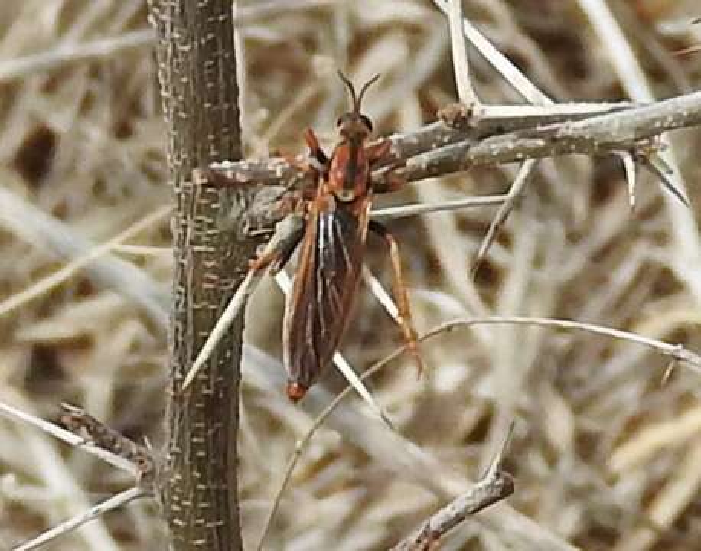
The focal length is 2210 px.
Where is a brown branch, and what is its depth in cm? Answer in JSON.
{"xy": [110, 443], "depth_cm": 23.5}
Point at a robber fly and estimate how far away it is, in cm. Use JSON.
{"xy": [334, 248], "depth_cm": 21.0}
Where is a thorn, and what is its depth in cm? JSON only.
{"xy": [629, 178], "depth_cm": 21.3}
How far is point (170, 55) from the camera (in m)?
0.21
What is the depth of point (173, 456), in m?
0.23
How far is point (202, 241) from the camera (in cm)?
21.8
